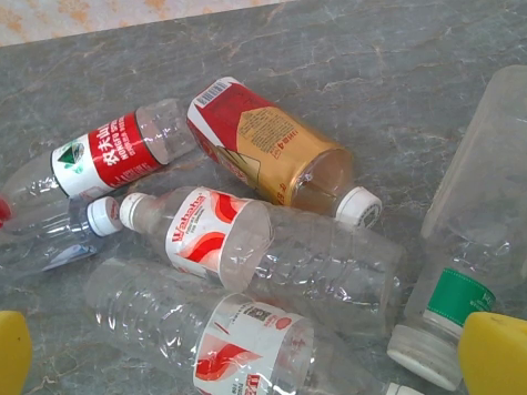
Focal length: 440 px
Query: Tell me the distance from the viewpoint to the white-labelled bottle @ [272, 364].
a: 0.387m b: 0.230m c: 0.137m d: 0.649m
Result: b
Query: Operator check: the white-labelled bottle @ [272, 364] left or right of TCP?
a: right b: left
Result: a
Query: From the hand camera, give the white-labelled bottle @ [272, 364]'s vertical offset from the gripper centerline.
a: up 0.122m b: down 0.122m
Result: b
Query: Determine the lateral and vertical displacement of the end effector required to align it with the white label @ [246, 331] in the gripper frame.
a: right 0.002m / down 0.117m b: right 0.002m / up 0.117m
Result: a
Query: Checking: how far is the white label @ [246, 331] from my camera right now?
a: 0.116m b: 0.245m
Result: b
